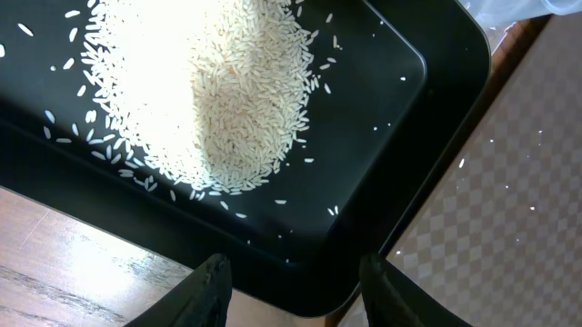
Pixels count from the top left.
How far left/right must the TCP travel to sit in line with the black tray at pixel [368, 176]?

For the black tray at pixel [368, 176]: 5.2 cm right.

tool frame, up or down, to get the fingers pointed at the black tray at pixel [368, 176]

In the end effector's frame, the vertical direction toward the black tray at pixel [368, 176] is down.

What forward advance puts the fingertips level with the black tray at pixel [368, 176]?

10.6 cm ahead.

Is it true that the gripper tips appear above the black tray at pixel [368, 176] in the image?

No.

